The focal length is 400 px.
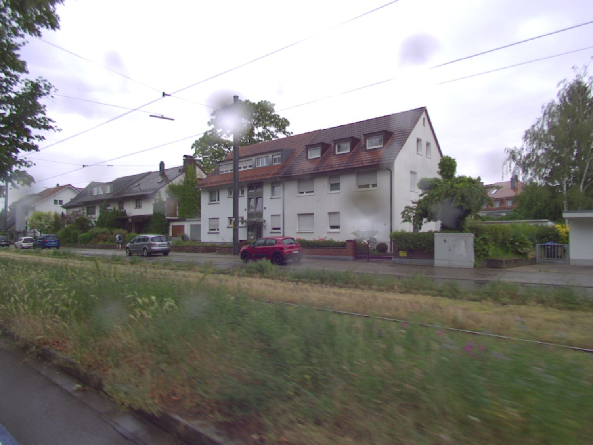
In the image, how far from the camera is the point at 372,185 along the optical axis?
27718 mm

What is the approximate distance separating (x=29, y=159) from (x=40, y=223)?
52.0m

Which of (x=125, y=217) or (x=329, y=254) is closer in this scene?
(x=329, y=254)

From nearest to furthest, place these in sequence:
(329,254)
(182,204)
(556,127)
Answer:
1. (329,254)
2. (556,127)
3. (182,204)

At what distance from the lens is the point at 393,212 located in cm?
2630

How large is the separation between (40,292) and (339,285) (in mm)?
7901

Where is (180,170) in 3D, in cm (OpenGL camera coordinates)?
(-1516, 653, -5175)

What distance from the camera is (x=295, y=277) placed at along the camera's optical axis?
13.6 metres

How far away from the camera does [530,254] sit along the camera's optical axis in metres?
19.4

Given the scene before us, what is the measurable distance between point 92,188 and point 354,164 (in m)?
46.5

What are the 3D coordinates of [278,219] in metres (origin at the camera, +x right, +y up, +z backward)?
(-1.51, 0.25, -33.53)

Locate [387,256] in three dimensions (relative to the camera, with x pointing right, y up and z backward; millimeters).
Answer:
(5909, -2106, -25592)

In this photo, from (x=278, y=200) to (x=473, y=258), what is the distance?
1873cm

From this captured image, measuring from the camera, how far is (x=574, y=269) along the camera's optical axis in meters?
17.7

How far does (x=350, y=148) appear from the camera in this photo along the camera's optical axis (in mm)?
30116

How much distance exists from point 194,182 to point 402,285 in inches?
1670

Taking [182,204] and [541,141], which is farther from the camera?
[182,204]

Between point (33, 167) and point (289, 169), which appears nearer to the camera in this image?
point (33, 167)

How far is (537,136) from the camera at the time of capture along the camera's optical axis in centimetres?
3282

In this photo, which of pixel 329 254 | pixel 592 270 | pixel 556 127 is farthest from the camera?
pixel 556 127

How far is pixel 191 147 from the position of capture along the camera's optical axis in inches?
2517

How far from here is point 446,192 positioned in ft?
60.7

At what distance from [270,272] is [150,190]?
37.7 meters
